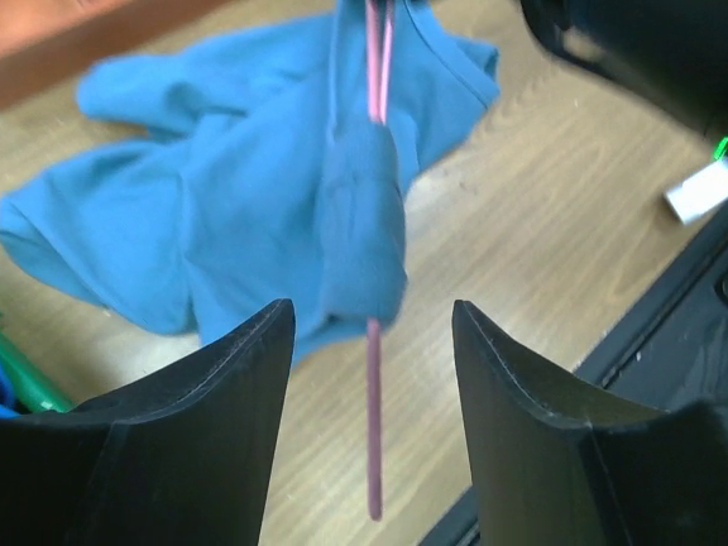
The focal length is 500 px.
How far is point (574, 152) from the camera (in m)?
0.42
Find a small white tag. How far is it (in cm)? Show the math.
Position in the image: (712, 191)
Opposite edges: (697, 172), (718, 205)
Apparent span = sqrt((718 - 697)^2 + (205 - 172)^2) = 39 px
True span: about 3.3 cm
Depth = focal length * true span / apparent span = 500 * 3.3 / 39 = 42.3 cm
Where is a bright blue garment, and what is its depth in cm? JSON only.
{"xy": [259, 192], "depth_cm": 32.7}
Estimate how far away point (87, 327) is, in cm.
32.2
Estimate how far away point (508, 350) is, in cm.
10.1
